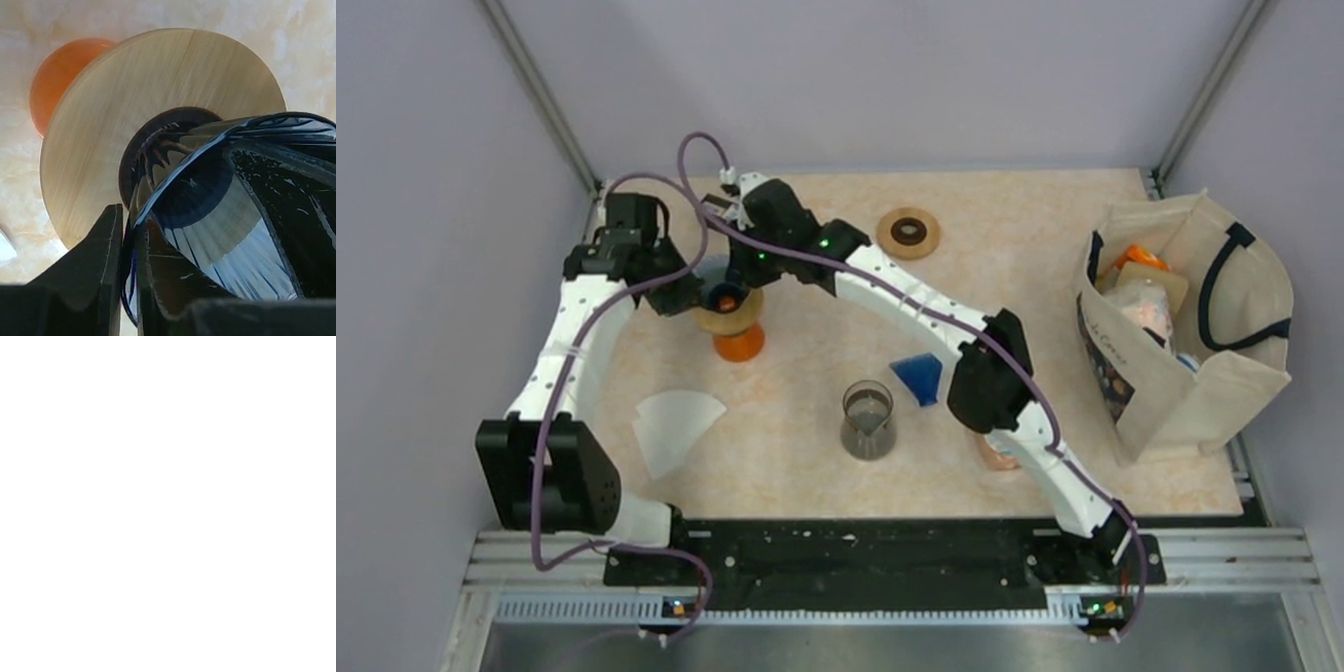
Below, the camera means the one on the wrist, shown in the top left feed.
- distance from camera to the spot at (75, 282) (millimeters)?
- Approximately 78 mm.
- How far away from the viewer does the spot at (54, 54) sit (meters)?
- The depth is 0.267 m.
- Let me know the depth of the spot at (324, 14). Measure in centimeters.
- It's roughly 36.1 cm from the lens.
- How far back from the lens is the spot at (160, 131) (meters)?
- Roughly 0.166 m.
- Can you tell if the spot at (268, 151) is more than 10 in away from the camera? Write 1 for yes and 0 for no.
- 0
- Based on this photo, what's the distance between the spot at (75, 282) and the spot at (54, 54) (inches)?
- Somewhere around 8.7 in.
